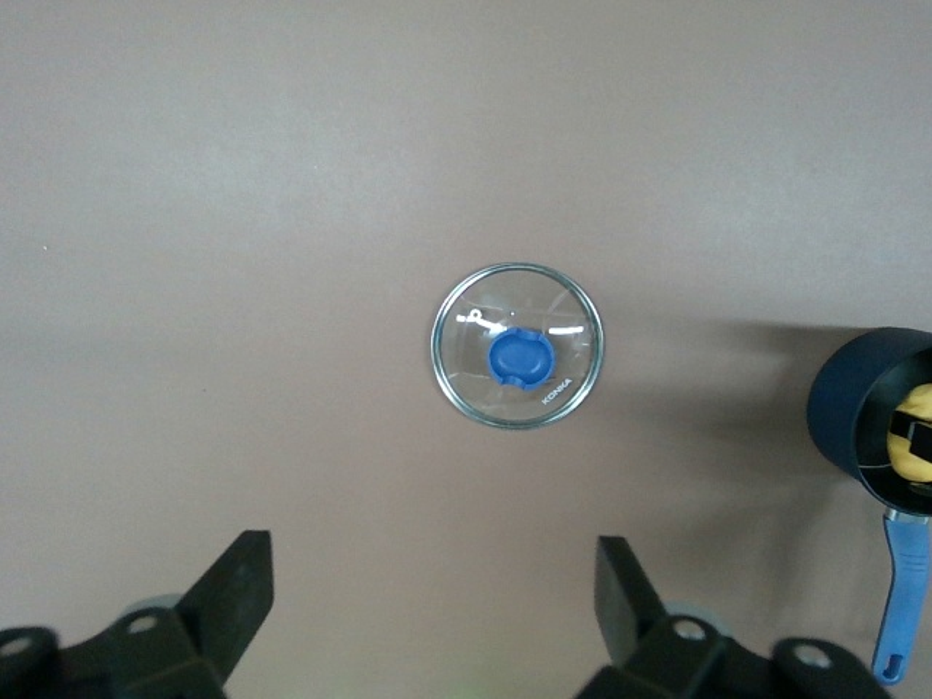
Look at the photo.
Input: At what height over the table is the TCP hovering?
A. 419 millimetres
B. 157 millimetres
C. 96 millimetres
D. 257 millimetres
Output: A
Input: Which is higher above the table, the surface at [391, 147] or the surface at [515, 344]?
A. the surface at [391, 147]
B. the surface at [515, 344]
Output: B
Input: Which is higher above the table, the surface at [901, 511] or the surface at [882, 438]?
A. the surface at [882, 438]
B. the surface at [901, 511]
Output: B
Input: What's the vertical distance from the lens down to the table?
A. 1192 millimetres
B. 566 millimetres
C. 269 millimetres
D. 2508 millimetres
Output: B
